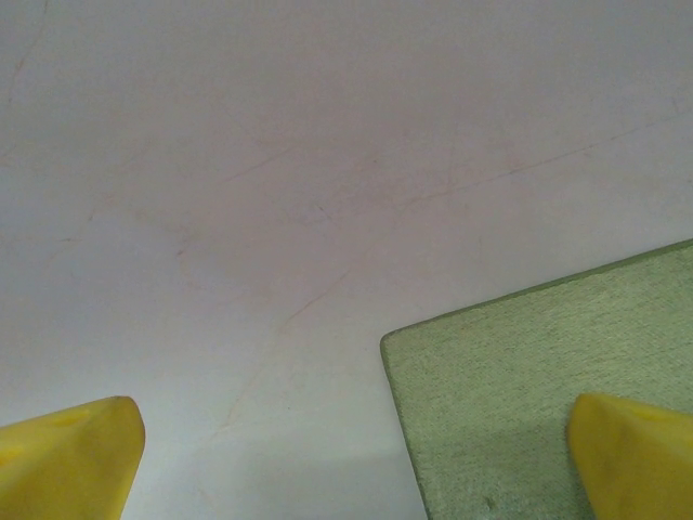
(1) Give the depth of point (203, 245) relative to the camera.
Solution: 0.140 m
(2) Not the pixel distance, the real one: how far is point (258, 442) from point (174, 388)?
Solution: 0.035 m
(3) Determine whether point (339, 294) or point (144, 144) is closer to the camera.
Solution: point (339, 294)
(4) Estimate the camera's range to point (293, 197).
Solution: 0.129 m
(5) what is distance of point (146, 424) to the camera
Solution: 0.147 m
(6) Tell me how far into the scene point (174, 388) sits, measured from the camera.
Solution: 0.143 m
